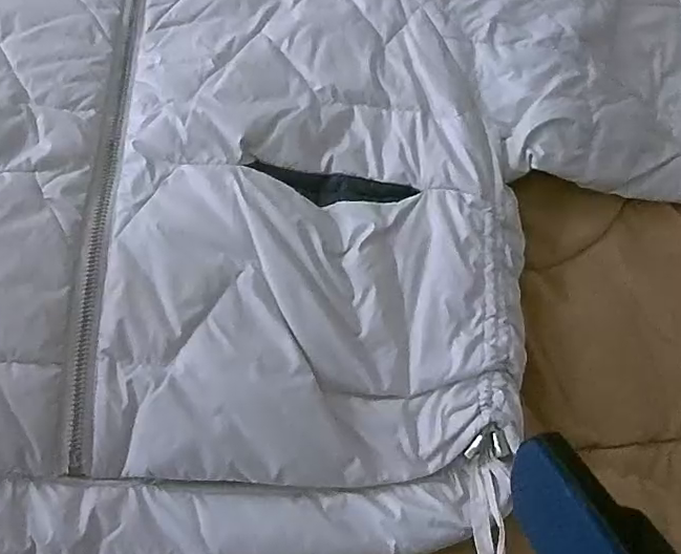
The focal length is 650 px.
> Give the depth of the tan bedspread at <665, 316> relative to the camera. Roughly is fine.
47 centimetres
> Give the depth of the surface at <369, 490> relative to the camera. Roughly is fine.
38 centimetres
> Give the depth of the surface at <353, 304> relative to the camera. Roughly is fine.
42 centimetres
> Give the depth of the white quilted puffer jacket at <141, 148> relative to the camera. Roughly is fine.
44 centimetres
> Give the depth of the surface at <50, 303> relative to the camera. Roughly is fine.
38 centimetres
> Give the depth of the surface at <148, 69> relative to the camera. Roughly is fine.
46 centimetres
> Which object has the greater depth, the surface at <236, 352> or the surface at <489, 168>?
the surface at <489, 168>
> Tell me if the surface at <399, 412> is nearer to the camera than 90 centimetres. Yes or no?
yes
